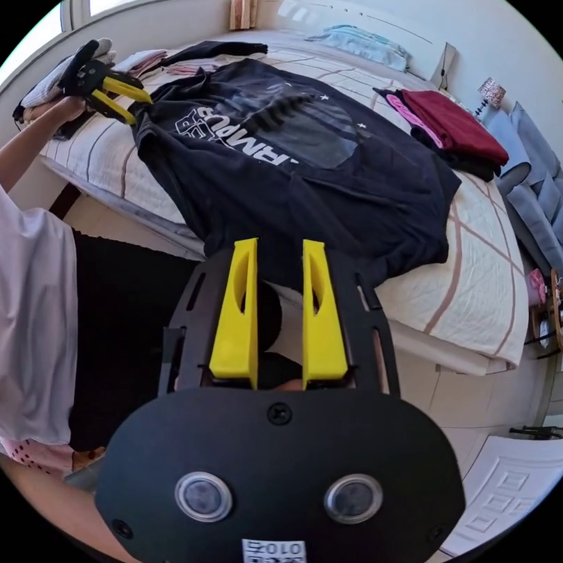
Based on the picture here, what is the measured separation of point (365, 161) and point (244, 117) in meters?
0.218

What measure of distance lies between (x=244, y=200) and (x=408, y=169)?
0.257 meters

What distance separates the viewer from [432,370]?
2.475 feet

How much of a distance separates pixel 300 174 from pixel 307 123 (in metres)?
0.125

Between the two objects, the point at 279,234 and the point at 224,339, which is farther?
the point at 279,234

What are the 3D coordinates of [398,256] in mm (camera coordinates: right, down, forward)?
(138, -28, 205)

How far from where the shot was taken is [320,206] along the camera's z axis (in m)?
0.203

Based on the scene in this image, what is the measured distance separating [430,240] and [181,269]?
34.1cm

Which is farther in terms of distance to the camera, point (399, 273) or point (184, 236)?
point (184, 236)

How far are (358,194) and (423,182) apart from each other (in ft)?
0.413

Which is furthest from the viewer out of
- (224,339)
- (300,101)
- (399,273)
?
(300,101)

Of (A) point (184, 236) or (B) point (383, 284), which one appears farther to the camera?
(A) point (184, 236)

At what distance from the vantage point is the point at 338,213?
219mm

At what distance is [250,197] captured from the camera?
0.221 meters

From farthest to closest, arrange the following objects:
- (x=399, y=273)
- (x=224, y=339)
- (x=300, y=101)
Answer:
(x=300, y=101), (x=399, y=273), (x=224, y=339)

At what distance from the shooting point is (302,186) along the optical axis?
0.206 metres

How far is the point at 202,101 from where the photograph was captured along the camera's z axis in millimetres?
271

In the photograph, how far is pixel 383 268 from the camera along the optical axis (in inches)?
8.09

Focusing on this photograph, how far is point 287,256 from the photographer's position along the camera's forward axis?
0.761ft

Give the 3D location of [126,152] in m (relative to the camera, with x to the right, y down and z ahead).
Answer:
(-0.293, -0.233, 0.243)

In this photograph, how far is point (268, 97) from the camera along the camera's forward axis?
280mm

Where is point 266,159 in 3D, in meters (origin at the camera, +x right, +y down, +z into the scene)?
(-0.020, -0.165, 0.234)

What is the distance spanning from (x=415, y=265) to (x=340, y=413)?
217 millimetres
